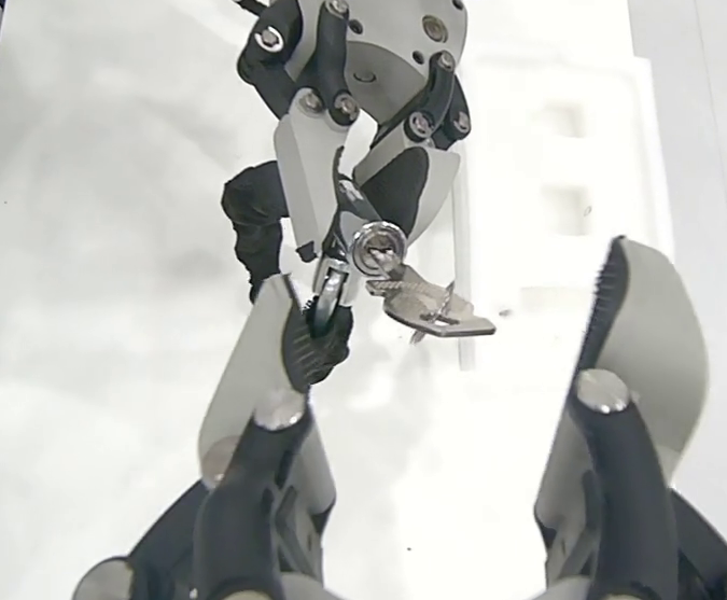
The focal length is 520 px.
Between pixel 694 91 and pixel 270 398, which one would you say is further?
pixel 694 91

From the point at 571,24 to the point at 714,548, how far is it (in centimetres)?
57.5

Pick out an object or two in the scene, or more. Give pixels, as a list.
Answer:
- key [434,309]

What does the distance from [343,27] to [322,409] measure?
0.327 metres

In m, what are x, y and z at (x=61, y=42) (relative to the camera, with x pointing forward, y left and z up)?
(0.460, 0.255, 0.219)

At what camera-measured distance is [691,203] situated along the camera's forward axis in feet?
3.658

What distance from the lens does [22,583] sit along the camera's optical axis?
1.350 feet

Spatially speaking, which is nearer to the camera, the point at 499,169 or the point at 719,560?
the point at 719,560

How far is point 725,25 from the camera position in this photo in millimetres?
1176

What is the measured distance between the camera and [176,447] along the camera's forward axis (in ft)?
1.418

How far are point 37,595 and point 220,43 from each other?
46.1 cm

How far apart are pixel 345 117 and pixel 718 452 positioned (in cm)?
126.2

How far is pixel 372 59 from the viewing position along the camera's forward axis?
0.630 ft

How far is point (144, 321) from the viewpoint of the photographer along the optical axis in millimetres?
442

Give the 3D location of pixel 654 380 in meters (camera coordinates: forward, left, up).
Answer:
(0.081, -0.049, -0.014)

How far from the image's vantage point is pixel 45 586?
413 millimetres

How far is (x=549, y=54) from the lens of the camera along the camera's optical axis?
458 mm

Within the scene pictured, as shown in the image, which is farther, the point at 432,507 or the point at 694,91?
the point at 694,91
